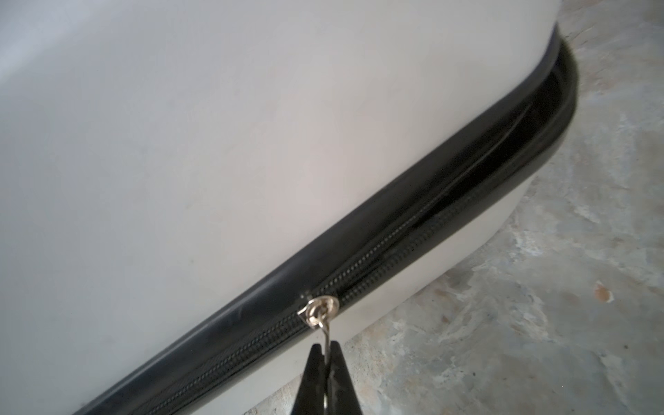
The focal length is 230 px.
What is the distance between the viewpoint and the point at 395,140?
0.064 m

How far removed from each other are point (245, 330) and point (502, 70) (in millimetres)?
104

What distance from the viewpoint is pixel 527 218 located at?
173 mm

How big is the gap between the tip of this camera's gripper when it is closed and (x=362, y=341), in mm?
100

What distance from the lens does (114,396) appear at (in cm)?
7.2

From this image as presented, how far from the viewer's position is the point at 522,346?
0.143 m

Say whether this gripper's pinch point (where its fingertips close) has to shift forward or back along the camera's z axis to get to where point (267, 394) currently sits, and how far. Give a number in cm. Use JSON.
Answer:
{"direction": "forward", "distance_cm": 8.2}

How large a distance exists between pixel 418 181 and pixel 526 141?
42 mm

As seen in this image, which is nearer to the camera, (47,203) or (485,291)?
(47,203)

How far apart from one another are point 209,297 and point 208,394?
0.132 feet

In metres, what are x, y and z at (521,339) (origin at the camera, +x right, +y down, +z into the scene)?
(0.126, 0.067, 0.144)

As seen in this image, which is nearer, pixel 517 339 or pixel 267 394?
pixel 517 339

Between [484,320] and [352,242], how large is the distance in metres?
0.144

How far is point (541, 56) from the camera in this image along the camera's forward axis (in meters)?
0.067

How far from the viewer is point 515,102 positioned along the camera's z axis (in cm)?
6.8

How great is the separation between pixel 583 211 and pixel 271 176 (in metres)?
0.220

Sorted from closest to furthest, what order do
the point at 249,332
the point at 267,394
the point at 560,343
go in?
1. the point at 249,332
2. the point at 560,343
3. the point at 267,394

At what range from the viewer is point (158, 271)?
0.063 meters

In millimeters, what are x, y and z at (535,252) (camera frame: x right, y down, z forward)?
(150, 19, 162)

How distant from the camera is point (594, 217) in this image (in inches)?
6.19

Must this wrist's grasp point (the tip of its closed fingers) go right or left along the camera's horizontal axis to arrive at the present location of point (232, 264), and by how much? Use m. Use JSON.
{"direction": "left", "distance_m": 0.024}

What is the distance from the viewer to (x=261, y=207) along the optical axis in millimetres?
63

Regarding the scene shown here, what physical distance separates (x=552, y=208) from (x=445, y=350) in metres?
0.124

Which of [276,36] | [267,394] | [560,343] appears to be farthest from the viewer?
[267,394]

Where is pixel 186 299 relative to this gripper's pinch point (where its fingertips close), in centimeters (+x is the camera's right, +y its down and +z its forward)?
(-3.8, -3.0, -2.7)

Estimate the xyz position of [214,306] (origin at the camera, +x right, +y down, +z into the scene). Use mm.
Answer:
(-32, 23, 70)

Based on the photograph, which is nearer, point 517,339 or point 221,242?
point 221,242
